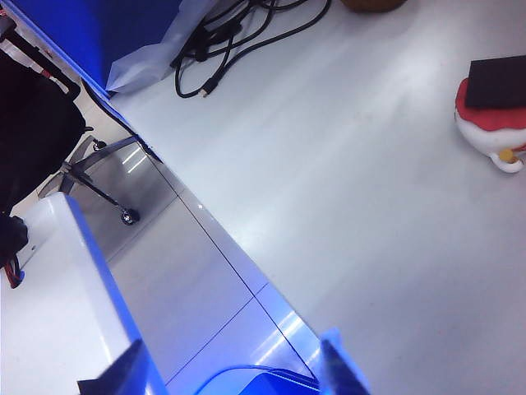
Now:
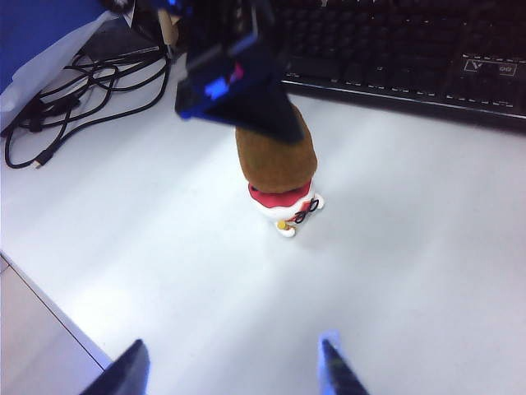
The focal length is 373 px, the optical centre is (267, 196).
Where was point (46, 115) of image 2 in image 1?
[210, 43]
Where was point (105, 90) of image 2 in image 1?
[267, 10]
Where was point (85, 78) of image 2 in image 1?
[246, 1]
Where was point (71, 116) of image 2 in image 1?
[233, 42]
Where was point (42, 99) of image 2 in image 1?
[206, 26]
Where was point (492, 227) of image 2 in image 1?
out of view
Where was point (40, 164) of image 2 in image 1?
[207, 93]
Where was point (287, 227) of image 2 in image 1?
[512, 159]
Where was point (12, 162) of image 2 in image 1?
[182, 92]
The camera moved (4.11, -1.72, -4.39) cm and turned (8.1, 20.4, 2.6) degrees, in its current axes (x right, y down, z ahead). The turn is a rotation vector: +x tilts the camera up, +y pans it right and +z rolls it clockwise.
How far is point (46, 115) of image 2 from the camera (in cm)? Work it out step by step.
In image 1: (210, 43)
Lens distortion: small
Without the rotation = (210, 43) rotated by (-8.1, -20.4, -2.6) degrees = (60, 93)
Disparity in y = 93 − 115 = -22 px
Pixels from centre = 93 − 196 = -103 px
Depth = (focal length × move down − pixels from centre × move ahead) ÷ disparity = (373 × (-1.72) − (-103) × (-4.39)) ÷ (-22) = (-641.56 − 452.17) ÷ (-22) = -1093.73 ÷ (-22) = 49.7 cm
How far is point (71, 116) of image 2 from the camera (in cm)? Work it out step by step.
In image 1: (233, 42)
Lens distortion: small
Without the rotation = (233, 42) rotated by (-8.1, -20.4, -2.6) degrees = (87, 94)
Disparity in y = 94 − 116 = -22 px
Pixels from centre = 94 − 196 = -102 px
Depth = (focal length × move down − pixels from centre × move ahead) ÷ disparity = (373 × (-1.72) − (-102) × (-4.39)) ÷ (-22) = (-641.56 − 447.78) ÷ (-22) = -1089.34 ÷ (-22) = 49.5 cm
